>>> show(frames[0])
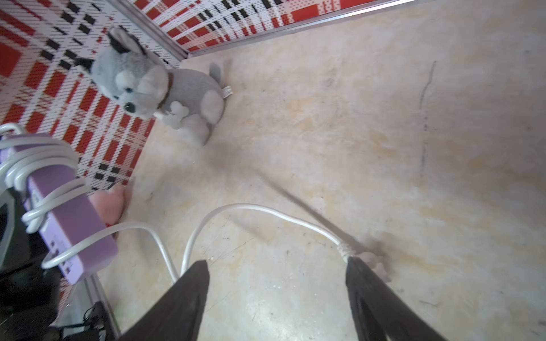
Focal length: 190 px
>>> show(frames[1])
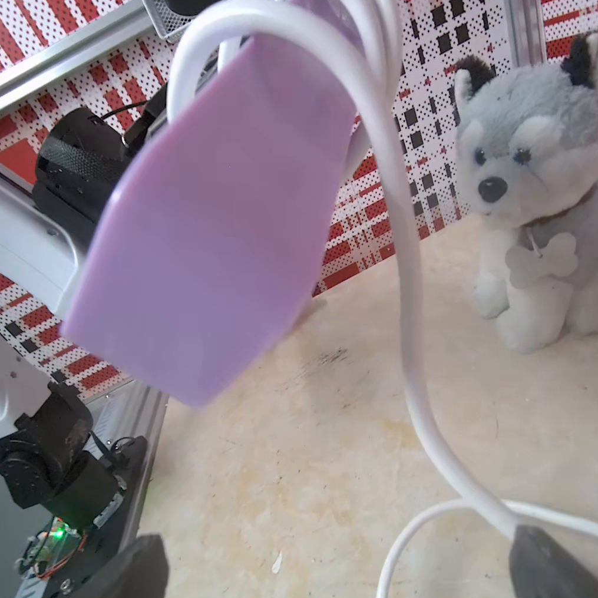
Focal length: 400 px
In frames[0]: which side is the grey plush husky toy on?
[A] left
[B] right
A
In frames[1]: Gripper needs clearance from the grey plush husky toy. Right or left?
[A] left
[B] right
A
